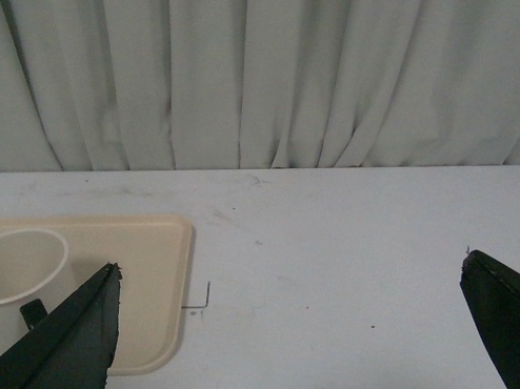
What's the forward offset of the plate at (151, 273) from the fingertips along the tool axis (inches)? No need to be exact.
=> 11 in
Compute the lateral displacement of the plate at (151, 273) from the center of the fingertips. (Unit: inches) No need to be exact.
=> Left 4 in
